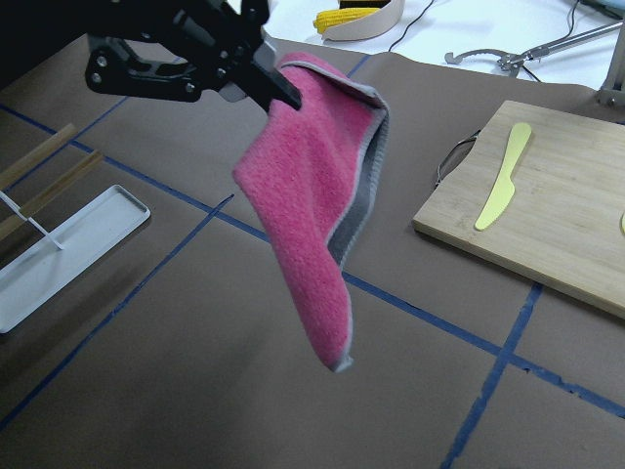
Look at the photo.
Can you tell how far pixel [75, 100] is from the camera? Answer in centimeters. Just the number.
93.8
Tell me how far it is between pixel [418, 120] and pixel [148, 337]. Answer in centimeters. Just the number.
45.6
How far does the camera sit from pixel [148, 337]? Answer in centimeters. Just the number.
51.3
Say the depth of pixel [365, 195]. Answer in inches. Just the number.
15.5
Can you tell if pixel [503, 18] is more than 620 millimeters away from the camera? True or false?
true
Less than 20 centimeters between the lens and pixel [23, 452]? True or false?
false
